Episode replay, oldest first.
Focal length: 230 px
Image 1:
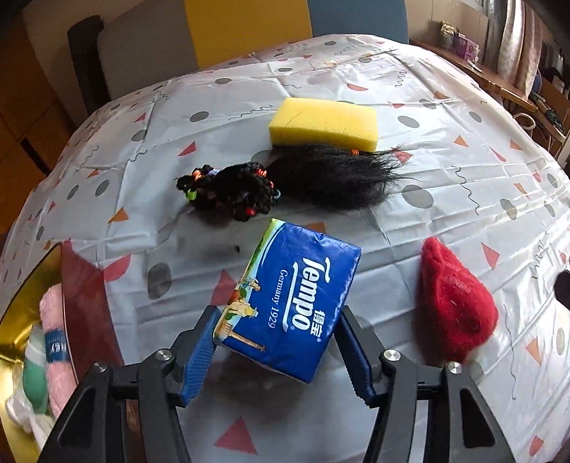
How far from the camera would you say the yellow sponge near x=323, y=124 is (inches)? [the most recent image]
About 7.8 inches.

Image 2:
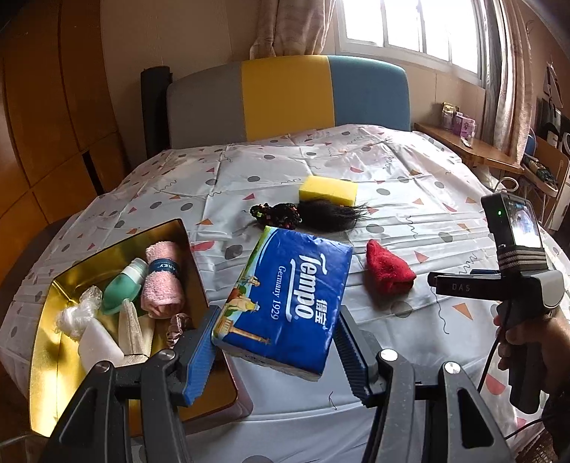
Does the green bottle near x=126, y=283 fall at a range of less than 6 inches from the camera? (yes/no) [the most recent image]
No.

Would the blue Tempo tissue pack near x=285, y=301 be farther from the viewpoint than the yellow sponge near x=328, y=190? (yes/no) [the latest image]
No.

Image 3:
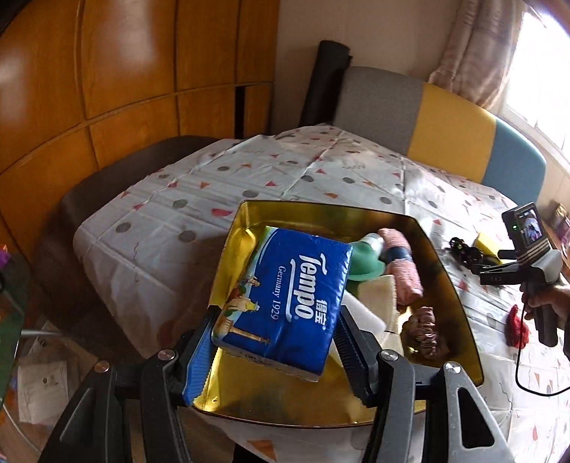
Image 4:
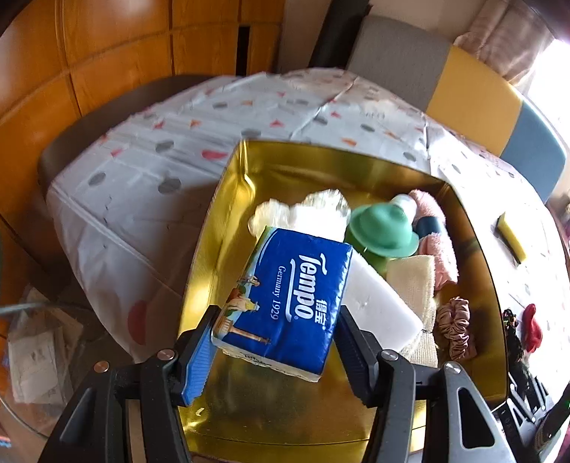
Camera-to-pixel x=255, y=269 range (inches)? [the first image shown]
About 4.4 inches.

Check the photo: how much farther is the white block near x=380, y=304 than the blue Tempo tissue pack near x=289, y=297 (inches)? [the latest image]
About 1.7 inches.

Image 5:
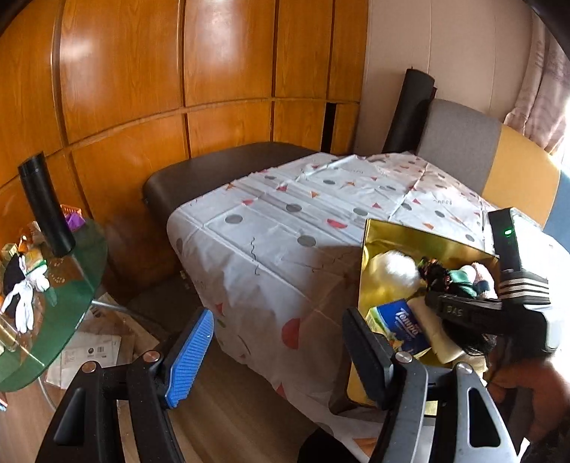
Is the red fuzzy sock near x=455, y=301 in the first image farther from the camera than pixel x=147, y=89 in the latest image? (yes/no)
No.

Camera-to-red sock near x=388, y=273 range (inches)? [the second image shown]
About 9.9 inches.

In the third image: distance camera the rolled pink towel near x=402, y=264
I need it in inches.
About 10.4 inches.

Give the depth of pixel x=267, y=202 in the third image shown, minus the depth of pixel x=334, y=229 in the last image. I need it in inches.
-2.6 inches.

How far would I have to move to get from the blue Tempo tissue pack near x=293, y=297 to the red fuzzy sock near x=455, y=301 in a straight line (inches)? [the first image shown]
About 3.9 inches.

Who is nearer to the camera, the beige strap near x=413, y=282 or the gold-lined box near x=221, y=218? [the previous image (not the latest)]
The beige strap.

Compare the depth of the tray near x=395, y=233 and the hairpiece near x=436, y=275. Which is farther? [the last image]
The tray.

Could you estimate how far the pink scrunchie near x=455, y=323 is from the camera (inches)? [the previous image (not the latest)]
About 6.2 inches.

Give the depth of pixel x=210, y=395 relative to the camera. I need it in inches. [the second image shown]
About 6.5 inches.

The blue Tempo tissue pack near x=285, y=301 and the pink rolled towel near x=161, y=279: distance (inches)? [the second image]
About 8.0 inches.

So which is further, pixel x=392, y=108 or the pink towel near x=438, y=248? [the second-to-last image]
Pixel x=392, y=108.

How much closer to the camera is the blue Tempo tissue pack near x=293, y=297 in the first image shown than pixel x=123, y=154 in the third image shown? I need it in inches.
21.4 inches.

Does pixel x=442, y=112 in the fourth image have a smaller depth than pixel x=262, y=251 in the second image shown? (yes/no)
No.

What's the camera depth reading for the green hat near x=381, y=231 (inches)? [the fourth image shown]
About 7.8 inches.

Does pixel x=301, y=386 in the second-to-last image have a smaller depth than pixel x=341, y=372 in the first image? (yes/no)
No.

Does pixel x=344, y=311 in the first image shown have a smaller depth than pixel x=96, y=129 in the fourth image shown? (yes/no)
Yes.

